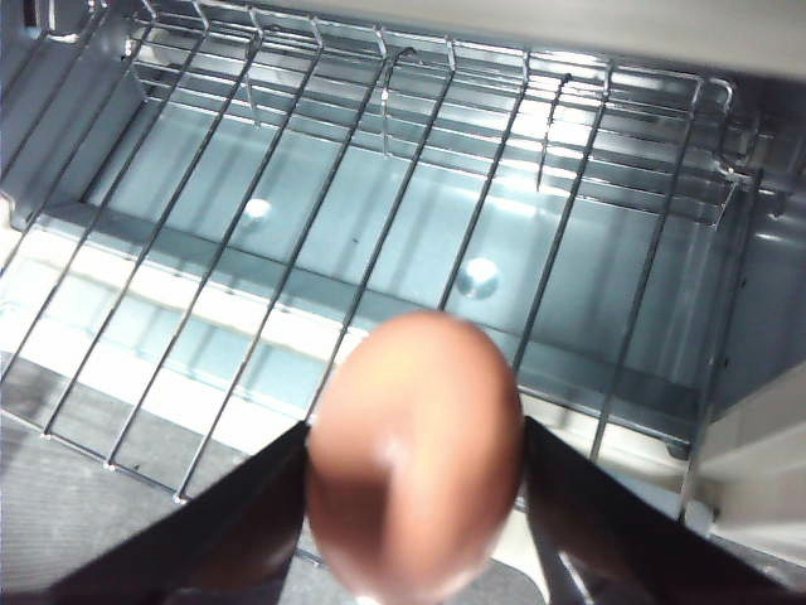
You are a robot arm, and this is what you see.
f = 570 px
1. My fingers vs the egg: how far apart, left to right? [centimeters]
left: 0.1cm
